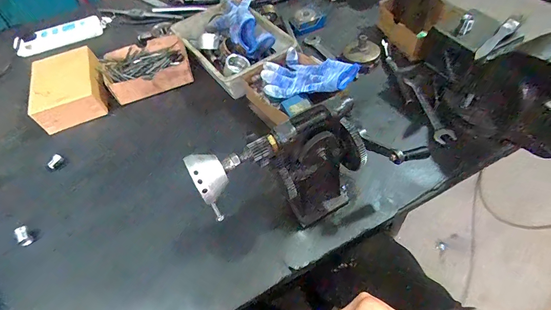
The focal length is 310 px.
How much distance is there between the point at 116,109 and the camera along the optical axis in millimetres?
626

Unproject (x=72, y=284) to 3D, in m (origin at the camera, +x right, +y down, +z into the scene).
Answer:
(-0.308, 0.196, 0.469)

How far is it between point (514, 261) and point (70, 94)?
1.276m

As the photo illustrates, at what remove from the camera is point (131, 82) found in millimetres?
613

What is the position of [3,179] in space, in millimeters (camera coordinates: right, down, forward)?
(-486, 44, 554)

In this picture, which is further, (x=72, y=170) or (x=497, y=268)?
(x=497, y=268)

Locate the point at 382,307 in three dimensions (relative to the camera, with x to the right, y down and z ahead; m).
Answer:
(0.107, 0.151, 0.308)

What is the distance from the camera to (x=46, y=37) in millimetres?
777

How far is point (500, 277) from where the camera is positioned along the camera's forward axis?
97.5 centimetres

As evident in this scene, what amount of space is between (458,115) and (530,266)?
75.7 cm

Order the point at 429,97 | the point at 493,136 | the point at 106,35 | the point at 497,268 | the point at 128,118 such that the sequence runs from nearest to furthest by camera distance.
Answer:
the point at 493,136 → the point at 429,97 → the point at 128,118 → the point at 106,35 → the point at 497,268

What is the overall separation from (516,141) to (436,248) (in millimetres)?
654

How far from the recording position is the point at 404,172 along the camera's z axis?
478 mm

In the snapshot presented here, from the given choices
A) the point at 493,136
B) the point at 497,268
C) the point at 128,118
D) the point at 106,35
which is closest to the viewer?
the point at 493,136

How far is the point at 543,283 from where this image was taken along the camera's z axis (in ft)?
3.098

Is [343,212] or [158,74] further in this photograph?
[158,74]

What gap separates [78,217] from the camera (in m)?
0.541

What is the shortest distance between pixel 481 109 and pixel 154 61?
2.061ft

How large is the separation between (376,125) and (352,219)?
19.4 cm

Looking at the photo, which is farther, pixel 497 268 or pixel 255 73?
pixel 497 268

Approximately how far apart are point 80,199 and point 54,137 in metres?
0.145

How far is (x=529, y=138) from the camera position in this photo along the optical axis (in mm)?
460

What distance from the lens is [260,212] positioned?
45.1 cm
